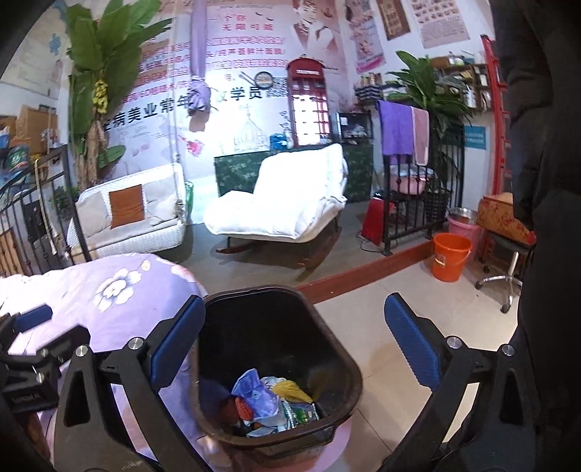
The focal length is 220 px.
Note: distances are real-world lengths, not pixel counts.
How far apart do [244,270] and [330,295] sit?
0.565 meters

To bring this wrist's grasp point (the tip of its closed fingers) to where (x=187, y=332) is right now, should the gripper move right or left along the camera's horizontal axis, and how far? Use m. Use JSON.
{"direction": "left", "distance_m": 0.051}

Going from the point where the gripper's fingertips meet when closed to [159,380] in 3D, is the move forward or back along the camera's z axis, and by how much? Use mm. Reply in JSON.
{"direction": "back", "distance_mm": 72}

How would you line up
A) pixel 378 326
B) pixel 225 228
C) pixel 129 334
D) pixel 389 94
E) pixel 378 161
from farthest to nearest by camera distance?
pixel 378 161 > pixel 389 94 > pixel 225 228 > pixel 378 326 > pixel 129 334

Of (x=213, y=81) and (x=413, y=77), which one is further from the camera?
(x=213, y=81)

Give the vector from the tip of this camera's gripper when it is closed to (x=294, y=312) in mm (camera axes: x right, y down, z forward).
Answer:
(-3, 112, 287)

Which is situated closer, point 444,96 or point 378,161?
point 444,96

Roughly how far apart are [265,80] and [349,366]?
9.901 ft

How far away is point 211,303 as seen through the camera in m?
0.385

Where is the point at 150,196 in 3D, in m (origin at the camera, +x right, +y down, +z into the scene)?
(-1.264, -0.336, 1.648)

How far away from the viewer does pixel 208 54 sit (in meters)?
1.948

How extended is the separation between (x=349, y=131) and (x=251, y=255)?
2.022 m

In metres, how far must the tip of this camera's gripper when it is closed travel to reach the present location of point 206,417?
0.210

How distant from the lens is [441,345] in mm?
64

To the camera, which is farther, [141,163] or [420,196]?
[141,163]

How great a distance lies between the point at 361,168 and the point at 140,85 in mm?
3028

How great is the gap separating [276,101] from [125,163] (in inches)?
80.76

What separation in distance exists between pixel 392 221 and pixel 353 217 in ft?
2.422

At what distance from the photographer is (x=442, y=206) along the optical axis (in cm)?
160.7

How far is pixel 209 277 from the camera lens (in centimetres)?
137.2

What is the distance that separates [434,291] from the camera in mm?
1198

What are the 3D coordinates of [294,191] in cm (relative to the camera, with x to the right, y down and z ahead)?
(-0.7, -35.1, 177.9)

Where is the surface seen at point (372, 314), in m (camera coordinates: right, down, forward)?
(0.419, 0.435, 1.119)

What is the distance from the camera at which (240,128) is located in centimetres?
244.7

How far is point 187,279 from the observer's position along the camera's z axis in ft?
1.465

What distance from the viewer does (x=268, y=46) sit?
216.7 cm

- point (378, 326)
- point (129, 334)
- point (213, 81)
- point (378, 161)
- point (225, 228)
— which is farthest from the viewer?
point (378, 161)
